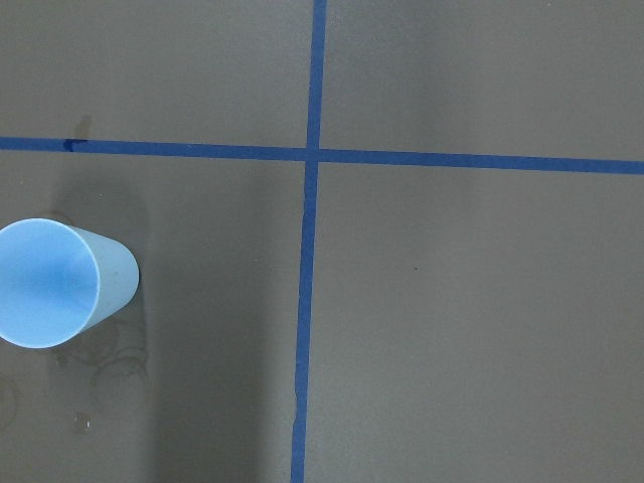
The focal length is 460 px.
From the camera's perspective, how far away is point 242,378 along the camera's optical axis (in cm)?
35.4

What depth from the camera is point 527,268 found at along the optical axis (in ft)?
1.153

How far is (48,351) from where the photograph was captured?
358mm

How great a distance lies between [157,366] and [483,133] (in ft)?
1.004

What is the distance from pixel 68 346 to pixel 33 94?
0.198 metres

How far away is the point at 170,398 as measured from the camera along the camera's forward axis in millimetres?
354

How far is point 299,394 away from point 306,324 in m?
0.054

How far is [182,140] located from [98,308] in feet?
0.466

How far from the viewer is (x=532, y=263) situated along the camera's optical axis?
1.153 feet

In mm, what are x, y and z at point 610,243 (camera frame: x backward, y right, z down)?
(-351, 218, 2)

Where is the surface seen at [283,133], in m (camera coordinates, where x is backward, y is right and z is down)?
(-0.356, -0.030, -0.082)

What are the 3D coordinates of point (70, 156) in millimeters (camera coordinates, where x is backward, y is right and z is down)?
(-359, -195, -65)

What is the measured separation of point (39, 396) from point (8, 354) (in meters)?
0.041

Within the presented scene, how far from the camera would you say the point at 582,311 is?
35.0 cm

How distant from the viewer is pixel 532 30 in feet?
1.159

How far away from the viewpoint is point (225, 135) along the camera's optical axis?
357 mm

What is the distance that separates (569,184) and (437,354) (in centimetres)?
16.3

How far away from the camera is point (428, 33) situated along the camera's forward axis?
355 mm
